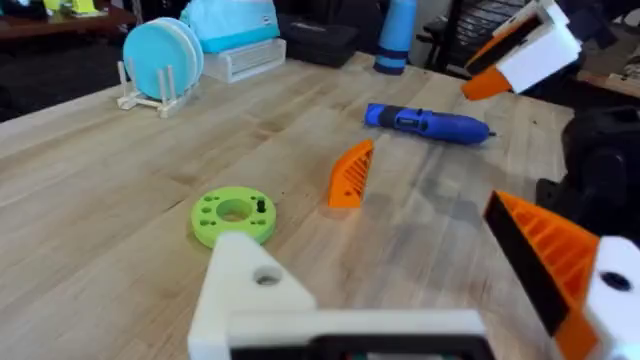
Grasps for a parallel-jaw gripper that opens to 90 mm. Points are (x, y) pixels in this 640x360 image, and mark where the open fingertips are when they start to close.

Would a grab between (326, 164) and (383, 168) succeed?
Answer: Yes

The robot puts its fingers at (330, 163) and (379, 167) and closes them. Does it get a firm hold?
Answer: Yes

